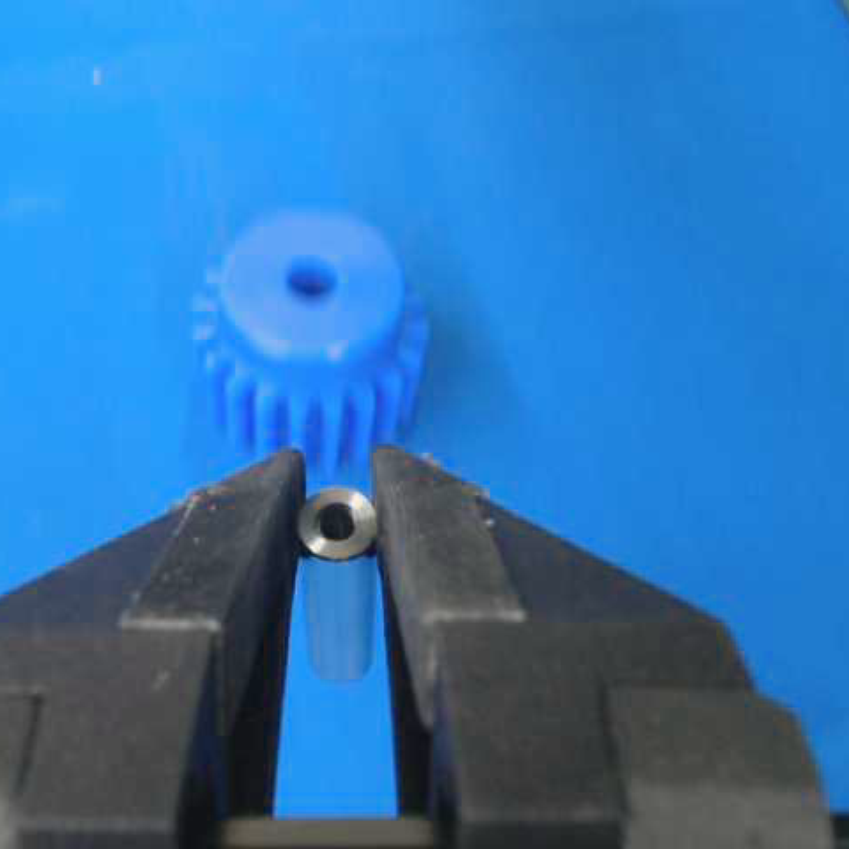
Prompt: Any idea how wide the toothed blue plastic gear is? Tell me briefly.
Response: About 6.2 cm across.

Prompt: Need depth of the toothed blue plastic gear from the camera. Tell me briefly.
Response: 28.8 cm.

